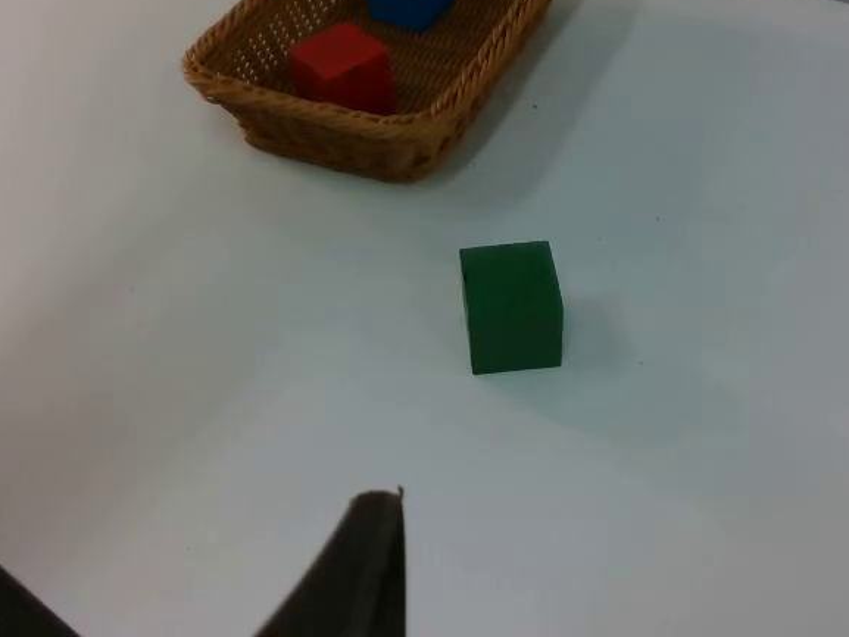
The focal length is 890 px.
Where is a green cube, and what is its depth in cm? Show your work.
Pixel: (512, 306)
Opposite edges: (507, 244), (520, 369)
Apparent span = √((520 - 507)² + (369 - 244)²) = 126 px
Actual span ≈ 6.7 cm
Depth = focal length · actual span / apparent span = 890 · 6.7 / 126 = 47.3 cm
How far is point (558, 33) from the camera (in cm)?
69.5
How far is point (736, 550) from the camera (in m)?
0.412
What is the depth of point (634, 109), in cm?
62.7
